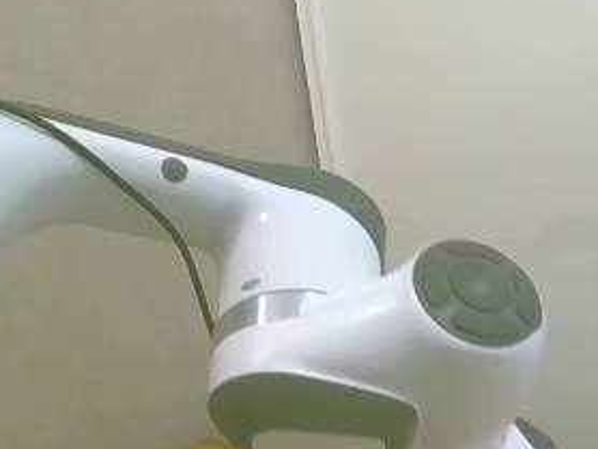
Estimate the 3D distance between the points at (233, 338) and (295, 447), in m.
0.065
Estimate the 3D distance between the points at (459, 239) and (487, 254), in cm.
1.7
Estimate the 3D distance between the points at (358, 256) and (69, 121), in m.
0.165
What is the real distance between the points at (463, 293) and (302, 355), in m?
0.085
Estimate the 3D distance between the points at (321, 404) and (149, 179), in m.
0.154
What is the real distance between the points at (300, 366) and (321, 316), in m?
0.027
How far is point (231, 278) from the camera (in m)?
0.467
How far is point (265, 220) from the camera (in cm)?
47.2
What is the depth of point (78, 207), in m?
0.450
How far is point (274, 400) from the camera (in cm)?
41.3
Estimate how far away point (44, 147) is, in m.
0.408
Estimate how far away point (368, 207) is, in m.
0.500
